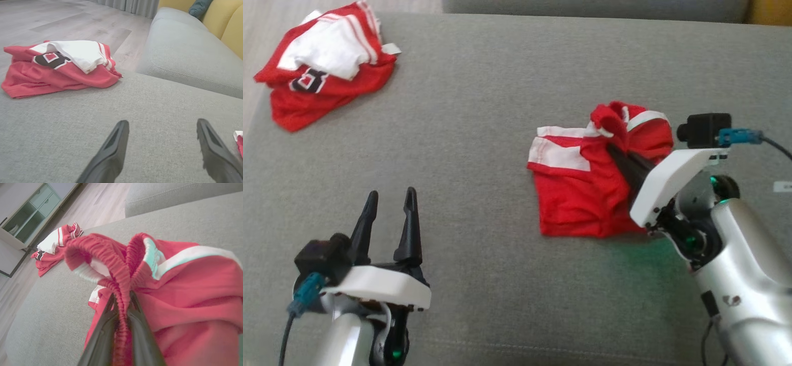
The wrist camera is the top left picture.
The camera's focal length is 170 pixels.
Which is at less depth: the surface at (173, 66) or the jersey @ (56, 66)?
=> the jersey @ (56, 66)
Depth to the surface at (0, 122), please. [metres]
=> ~0.249 m
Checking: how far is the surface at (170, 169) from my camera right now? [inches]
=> ~7.7 in
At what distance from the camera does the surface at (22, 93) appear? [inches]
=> ~11.7 in
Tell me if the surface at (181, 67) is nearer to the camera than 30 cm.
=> no
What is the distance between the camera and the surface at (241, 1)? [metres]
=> ~1.315 m
